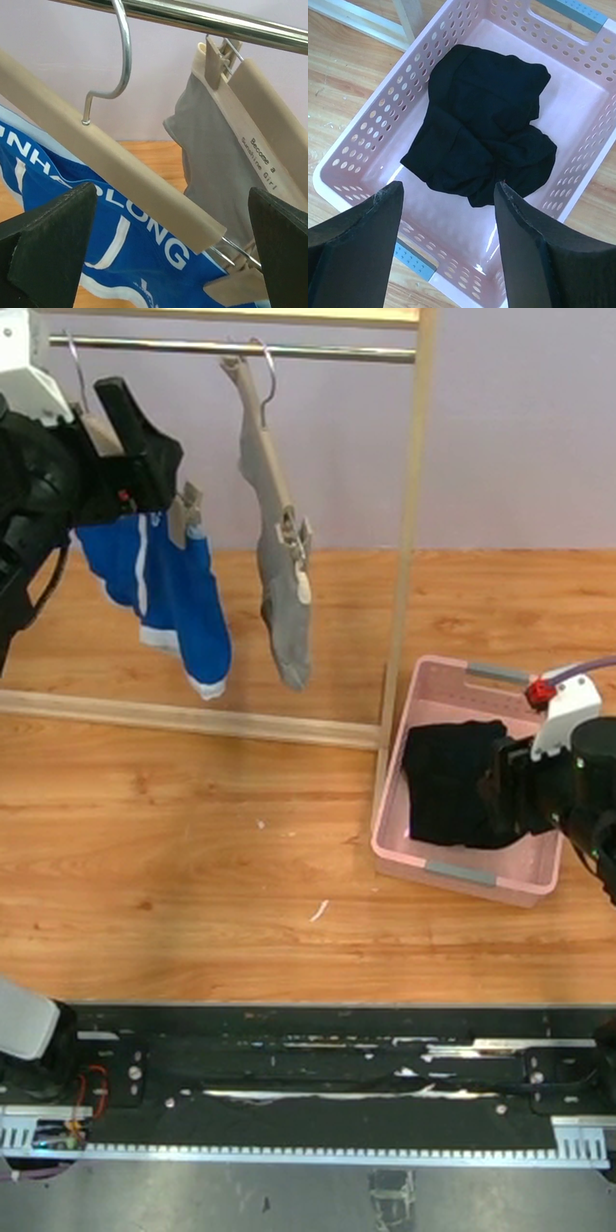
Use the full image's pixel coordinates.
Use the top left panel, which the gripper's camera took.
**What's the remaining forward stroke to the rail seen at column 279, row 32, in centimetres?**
3.4 cm

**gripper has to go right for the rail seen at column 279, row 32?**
yes

